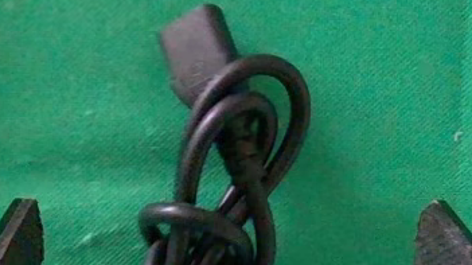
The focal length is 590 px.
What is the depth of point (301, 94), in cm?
18.7
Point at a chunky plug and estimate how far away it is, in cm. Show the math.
Pixel: (198, 49)
Endpoints: (168, 68), (232, 40)
Size in the image = sqrt((232 - 168)**2 + (68 - 40)**2) = 70 px
Actual size ~ 2.3 cm
Depth = focal length * actual size / size in the image = 590 * 2.3 / 70 = 19.4 cm
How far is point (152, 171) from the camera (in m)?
0.213
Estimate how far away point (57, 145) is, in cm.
21.1
